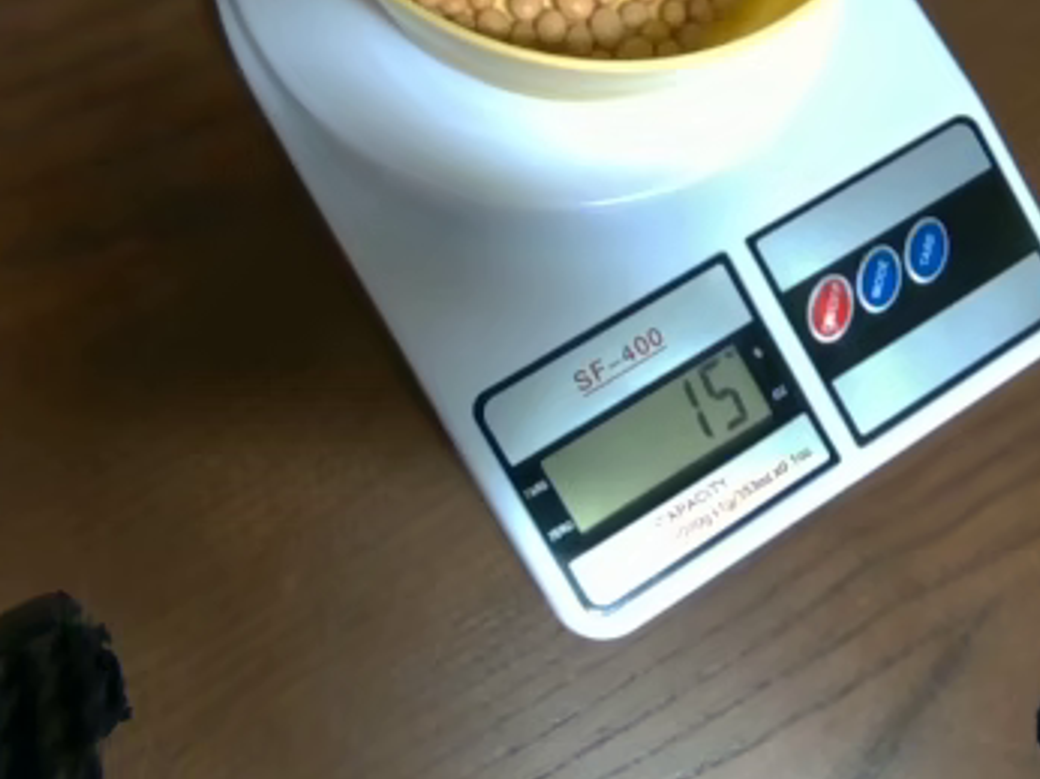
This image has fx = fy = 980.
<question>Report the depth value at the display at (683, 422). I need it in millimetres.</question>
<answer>219</answer>
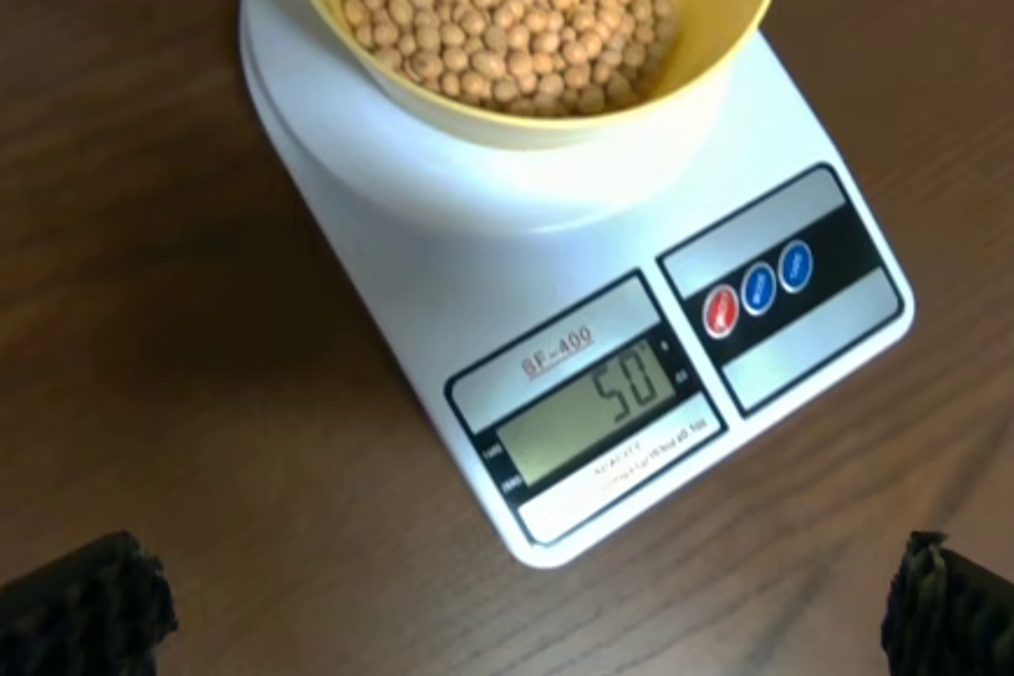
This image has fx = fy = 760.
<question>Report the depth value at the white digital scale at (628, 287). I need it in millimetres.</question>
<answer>223</answer>
